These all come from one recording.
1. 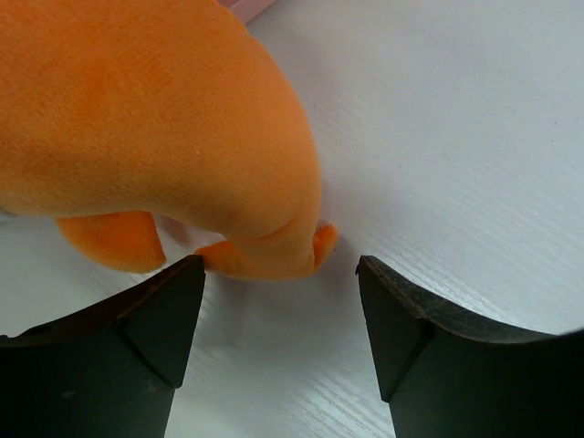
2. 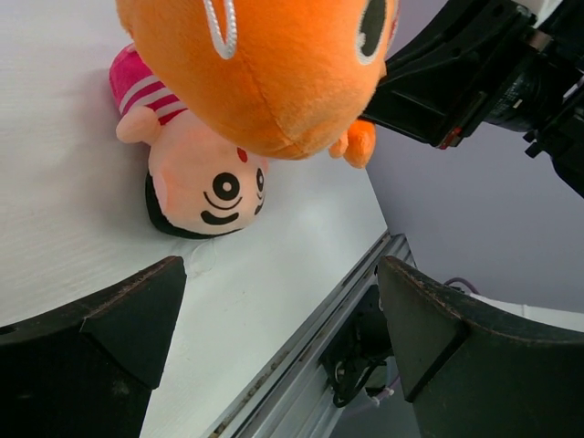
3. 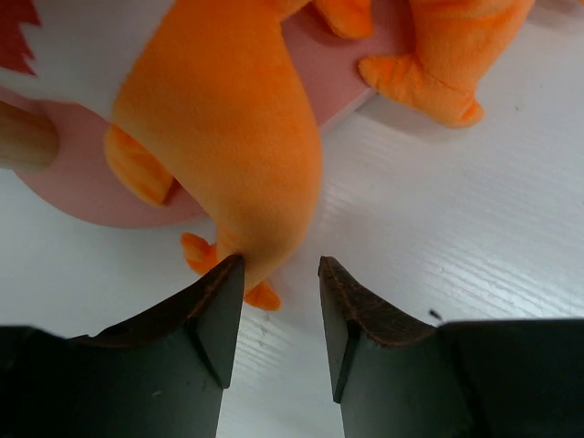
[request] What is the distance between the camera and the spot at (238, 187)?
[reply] The spot at (238, 187) sits about 130 mm away.
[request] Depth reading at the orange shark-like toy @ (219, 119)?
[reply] I'd say 116 mm.
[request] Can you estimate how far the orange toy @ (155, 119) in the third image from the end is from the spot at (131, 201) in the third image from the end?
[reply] Best guess: 24 mm.
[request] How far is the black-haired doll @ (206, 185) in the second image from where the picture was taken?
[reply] Around 257 mm.
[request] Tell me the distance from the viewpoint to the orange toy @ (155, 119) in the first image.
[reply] Looks like 88 mm.
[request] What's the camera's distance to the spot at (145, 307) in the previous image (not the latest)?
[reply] That's 112 mm.
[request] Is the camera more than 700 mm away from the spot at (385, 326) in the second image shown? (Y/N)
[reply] N
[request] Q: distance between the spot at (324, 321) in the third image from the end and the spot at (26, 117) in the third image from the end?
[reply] roughly 131 mm
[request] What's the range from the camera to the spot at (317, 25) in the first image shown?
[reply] 161 mm.
